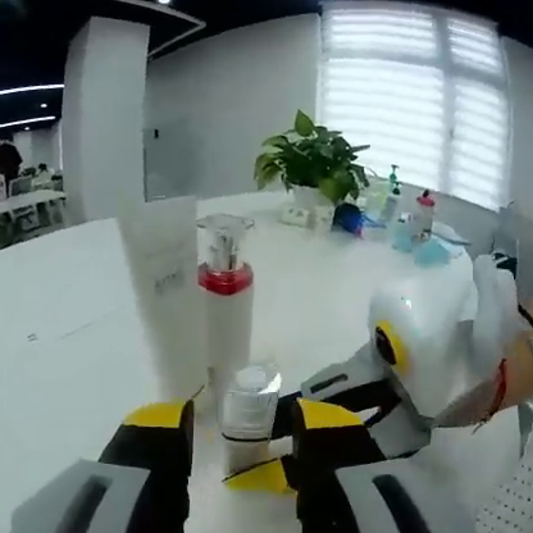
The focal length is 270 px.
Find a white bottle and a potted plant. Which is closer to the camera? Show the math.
White bottle: at (224, 277), depth ~ 19.4 cm
Potted plant: at (310, 156), depth ~ 76.2 cm
Depths: 19.4 < 76.2
Closer: white bottle
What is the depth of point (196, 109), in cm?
251.4
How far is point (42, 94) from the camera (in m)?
2.89
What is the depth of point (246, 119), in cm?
226.9
